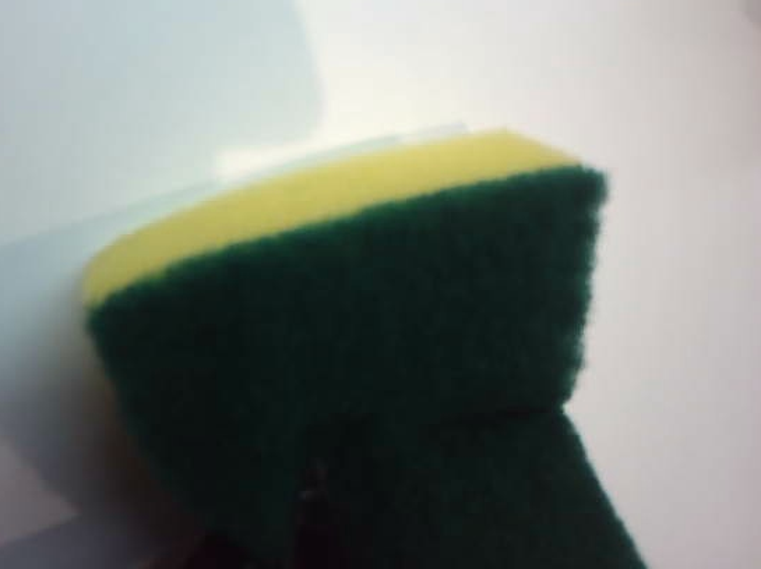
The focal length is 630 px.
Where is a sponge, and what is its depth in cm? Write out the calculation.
Position in the image: (366, 317)
Endpoints: (117, 393), (581, 348)
Size in the image = √((581 - 117)² + (393 - 348)²) = 466 px
Actual size ≈ 6.0 cm
Distance = focal length · actual size / size in the image = 630 · 6.0 / 466 = 8.1 cm
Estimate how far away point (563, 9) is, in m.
0.12
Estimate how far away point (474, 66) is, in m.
0.11
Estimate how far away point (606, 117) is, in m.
0.13
